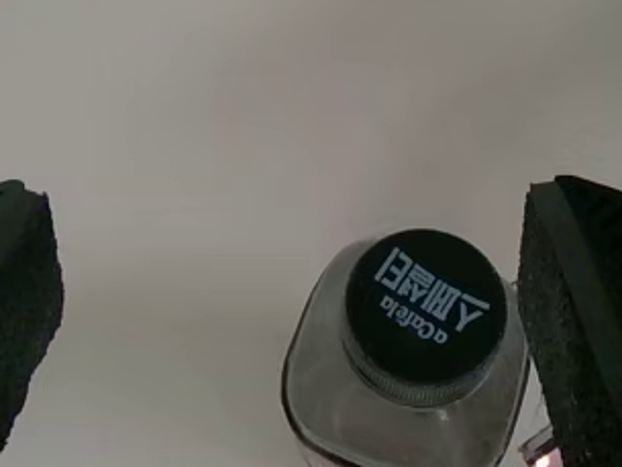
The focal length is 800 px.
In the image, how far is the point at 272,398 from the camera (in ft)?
1.136

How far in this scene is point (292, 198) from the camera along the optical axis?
0.380 meters

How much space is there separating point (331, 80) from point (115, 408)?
18.5cm

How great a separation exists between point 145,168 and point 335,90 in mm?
102

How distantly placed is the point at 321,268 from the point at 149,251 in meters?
0.079

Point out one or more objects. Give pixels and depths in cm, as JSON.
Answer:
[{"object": "bottle", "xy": [404, 421], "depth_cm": 20.0}]

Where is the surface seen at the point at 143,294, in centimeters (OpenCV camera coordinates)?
(-7.4, 2.6, 36.5)

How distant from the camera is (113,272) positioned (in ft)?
1.210

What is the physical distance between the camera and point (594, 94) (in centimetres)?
39.7

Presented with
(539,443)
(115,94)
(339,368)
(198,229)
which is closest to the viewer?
(339,368)

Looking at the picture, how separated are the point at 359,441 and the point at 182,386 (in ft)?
0.508

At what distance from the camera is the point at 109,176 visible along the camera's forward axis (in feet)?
1.269

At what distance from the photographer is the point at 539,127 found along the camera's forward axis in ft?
1.283

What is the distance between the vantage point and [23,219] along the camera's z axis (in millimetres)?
112

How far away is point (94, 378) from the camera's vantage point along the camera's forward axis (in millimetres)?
352

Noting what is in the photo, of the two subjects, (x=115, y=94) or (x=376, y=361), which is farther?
(x=115, y=94)

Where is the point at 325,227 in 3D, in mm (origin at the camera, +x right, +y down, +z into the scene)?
(7, -4, 374)

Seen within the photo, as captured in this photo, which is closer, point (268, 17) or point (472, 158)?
point (472, 158)
